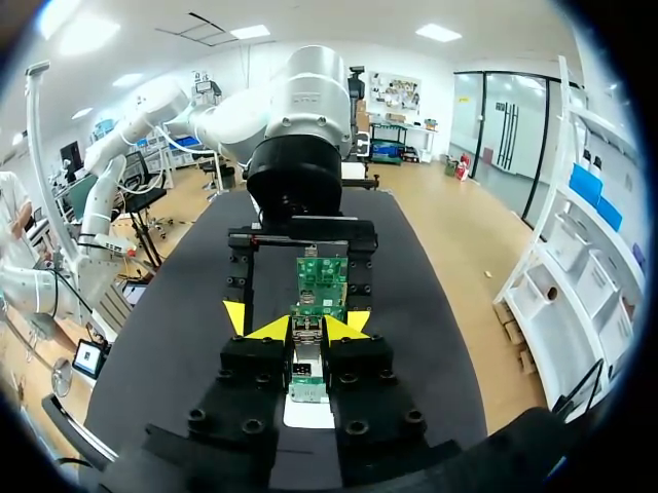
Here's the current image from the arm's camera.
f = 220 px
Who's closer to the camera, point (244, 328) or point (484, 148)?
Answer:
point (244, 328)
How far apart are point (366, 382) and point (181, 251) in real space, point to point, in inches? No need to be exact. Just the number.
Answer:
24
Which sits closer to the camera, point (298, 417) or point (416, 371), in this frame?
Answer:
point (298, 417)
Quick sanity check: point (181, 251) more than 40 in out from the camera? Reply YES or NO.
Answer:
NO
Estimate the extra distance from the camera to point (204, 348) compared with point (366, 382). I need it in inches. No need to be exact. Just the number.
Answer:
9
